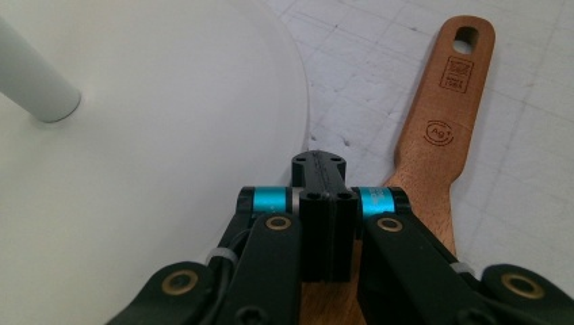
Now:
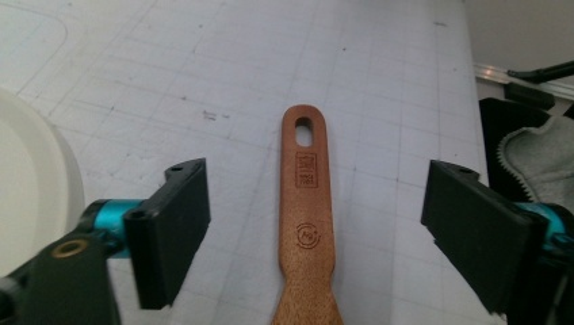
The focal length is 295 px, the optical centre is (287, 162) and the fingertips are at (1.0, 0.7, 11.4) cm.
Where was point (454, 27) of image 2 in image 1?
out of view
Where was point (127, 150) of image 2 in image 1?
[353, 71]
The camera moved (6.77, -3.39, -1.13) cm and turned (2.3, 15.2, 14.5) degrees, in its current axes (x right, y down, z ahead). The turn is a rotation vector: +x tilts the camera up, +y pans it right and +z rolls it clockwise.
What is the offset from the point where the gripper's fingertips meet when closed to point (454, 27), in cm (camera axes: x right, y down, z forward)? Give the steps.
Match in image 1: out of view, so can't triangulate
Depth by eye ≈ 23.3 cm
Right of the camera ≈ 13.3 cm
Down from the camera ≈ -10.8 cm
From the fingertips = (right, down, depth) - fingertips = (13.3, -10.8, 23.3) - (1.0, 0.7, 11.4) = (12.3, -11.5, 11.9) cm
Would closing now pinch that exact spot? no
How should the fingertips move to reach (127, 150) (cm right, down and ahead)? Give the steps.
Match in image 1: (353, 71)
Lens distortion: small
Corrected for the turn = (353, 71) rotated by (-2.3, -15.2, -14.5) degrees = (252, 81)
Shift in x = 252 - 127 = 125 px
Pixels from centre = 252 - 287 = -35 px
Depth = (focal length * move right - pixels from centre * move ahead) / shift = (295 * 6.77 - (-35) * (-1.13)) / 125 = (1997.15 - 39.55) / 125 = 1957.6 / 125 = 15.7 cm
Right of the camera = (x - centre x) * depth / focal length = (127 - 287) * 15.7 / 295 = -8.5 cm
Down from the camera = (y - centre y) * depth / focal length = (150 - 162) * 15.7 / 295 = -0.6 cm
From the fingertips = (right, down, depth) - fingertips = (-8.5, -0.6, 15.7) - (1.0, 0.7, 11.4) = (-9.5, -1.3, 4.3) cm
Would closing now pinch that exact spot? no
